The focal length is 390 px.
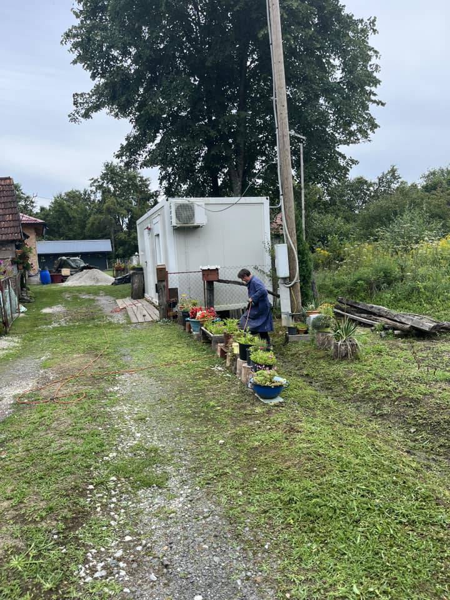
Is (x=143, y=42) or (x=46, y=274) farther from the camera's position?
(x=46, y=274)

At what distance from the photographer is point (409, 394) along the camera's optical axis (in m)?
4.19

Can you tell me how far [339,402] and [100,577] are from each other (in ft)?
9.89

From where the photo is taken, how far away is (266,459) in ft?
10.5

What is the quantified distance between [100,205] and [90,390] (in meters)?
46.2

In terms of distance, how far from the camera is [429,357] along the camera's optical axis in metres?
5.31

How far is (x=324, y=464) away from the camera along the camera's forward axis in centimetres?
301

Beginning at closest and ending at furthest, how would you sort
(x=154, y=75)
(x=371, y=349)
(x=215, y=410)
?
(x=215, y=410)
(x=371, y=349)
(x=154, y=75)

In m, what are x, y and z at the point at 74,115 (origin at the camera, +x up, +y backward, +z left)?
(7.86, -16.61, 6.42)

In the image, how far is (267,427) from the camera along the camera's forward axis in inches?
148

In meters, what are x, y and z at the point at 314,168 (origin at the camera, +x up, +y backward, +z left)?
(5.11, -15.12, -3.49)

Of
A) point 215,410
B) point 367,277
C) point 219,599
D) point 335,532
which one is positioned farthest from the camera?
point 367,277

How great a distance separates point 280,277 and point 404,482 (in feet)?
14.8

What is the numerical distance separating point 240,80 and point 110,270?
1062 inches

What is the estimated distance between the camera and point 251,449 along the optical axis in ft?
11.1

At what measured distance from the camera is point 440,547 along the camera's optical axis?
7.11ft

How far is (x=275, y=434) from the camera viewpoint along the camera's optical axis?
3576 mm

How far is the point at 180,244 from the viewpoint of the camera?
9.49 meters

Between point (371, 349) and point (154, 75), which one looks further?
point (154, 75)

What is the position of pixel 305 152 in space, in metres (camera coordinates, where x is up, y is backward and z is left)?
(5.79, -15.31, -3.19)

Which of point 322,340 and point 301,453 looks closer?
point 301,453

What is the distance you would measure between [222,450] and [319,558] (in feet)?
4.51

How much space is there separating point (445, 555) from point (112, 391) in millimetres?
3985
